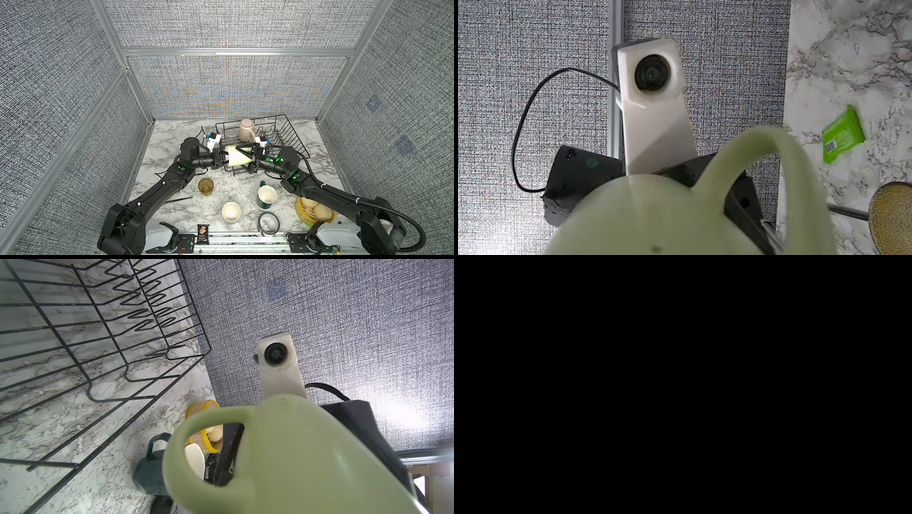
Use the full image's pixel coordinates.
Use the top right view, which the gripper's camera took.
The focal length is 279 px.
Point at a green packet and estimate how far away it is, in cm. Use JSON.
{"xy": [843, 134], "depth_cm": 40.4}
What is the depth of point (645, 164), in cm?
17.6
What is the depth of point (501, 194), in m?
0.699
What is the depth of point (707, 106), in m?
0.689
